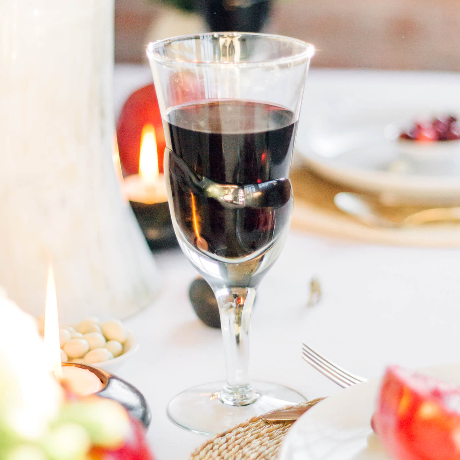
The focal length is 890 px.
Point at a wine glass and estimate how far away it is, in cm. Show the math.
Location: (230, 189)
Edges: (227, 427), (230, 32)
Span in the image = sqrt((230 - 227)^2 + (427 - 32)^2) = 395 px
Physical span: about 17.7 cm
Depth = focal length * physical span / span in the image = 890 * 17.7 / 395 = 39.9 cm
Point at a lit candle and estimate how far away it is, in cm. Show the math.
Location: (53, 349)
Edges: (49, 266), (81, 395)
Span in the image = sqrt((81 - 49)^2 + (395 - 266)^2) = 133 px
Physical span: about 5.4 cm
Depth = focal length * physical span / span in the image = 890 * 5.4 / 133 = 36.1 cm
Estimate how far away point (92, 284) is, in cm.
50.0
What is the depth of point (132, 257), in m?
0.521
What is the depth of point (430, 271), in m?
0.555
